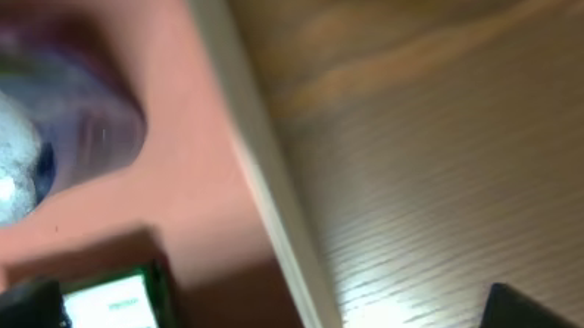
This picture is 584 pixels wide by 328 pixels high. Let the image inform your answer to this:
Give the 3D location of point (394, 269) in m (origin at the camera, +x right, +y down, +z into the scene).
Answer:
(0.050, 0.051, 0.238)

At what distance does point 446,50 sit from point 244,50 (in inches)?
3.63

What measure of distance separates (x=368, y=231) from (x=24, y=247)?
17.6 centimetres

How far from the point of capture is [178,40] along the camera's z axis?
0.22 m

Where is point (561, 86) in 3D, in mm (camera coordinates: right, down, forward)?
(122, -35, 220)

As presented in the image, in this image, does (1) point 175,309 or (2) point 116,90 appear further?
(1) point 175,309

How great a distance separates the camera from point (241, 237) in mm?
236

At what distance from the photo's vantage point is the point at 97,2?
218 mm

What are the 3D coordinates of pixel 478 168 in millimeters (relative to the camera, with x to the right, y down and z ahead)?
(87, 2, 228)

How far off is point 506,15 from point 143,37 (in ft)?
0.55

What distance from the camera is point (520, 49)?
0.22m

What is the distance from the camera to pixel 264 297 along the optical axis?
0.24 m

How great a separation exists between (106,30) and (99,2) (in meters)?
0.01

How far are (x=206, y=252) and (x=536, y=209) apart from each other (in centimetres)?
15.9

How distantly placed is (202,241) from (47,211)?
8.1 centimetres

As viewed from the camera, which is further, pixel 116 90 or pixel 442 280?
pixel 442 280

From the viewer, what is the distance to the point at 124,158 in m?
0.21

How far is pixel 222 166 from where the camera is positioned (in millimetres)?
230

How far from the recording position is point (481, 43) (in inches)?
8.57

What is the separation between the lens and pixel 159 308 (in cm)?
23.3

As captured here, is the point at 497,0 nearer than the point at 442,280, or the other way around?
the point at 497,0
